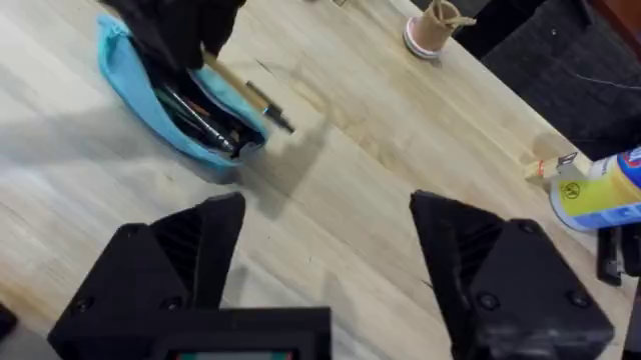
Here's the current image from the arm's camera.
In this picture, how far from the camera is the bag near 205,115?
44.8 centimeters
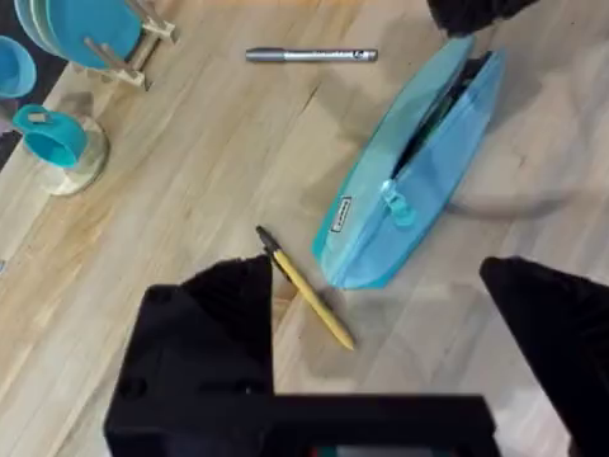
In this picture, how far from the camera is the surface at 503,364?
39.2 centimeters
